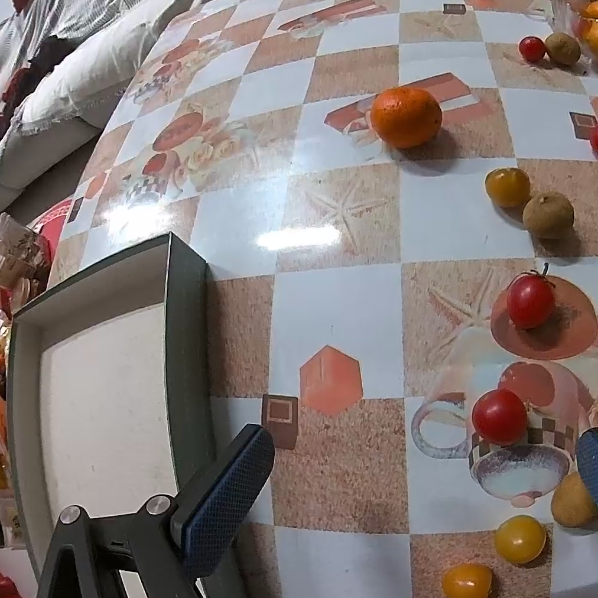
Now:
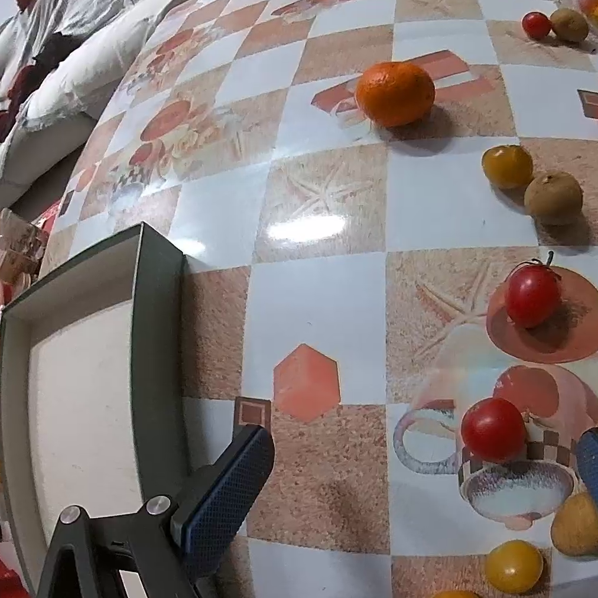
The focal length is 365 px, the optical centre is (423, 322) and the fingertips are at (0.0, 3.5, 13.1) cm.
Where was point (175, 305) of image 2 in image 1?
[201, 311]
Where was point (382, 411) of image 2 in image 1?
[401, 404]
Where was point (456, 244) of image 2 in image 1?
[463, 256]
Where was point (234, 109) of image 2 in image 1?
[249, 124]
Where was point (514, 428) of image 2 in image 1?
[517, 416]
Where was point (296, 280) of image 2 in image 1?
[318, 289]
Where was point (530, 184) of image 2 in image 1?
[528, 204]
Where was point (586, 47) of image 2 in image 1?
[578, 69]
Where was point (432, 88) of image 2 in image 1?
[440, 113]
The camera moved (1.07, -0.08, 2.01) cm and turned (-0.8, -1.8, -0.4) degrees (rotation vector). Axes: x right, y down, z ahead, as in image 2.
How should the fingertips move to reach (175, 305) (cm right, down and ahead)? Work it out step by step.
Same point in image 1: (201, 311)
Lens distortion: too large to triangulate
Depth by eye ≈ 15.0 cm
Right of the camera ≈ -12.2 cm
Down from the camera ≈ -0.9 cm
From the fingertips = (right, down, depth) - fingertips = (-12.2, -0.9, 15.0) - (0.0, 3.5, 13.1) = (-12.2, -4.4, 1.9) cm
If I closed now, would that point be between the fingertips? no
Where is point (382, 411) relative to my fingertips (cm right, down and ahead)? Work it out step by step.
Same point in image 1: (401, 404)
Lens distortion: small
Without the rotation = (401, 404) rotated by (0.8, 1.8, 0.4) degrees = (412, 398)
Disparity in x = 412 - 382 = 30 px
Pixels from centre = 412 - 423 = -11 px
Depth = (focal length × move right - pixels from centre × move ahead) / disparity = (365 × 1.07 - (-11) × 2.01) / 30 = (390.55 - (-22.11)) / 30 = 412.66 / 30 = 13.8 cm
Right of the camera = (x - centre x) × depth / focal length = (382 - 423) × 13.8 / 365 = -1.6 cm
Down from the camera = (y - centre y) × depth / focal length = (411 - 322) × 13.8 / 365 = 3.4 cm
From the fingertips = (right, down, depth) - fingertips = (-1.6, 3.4, 13.8) - (0.0, 3.5, 13.1) = (-1.6, -0.1, 0.7) cm
If I closed now, would that point be between the fingertips? maybe
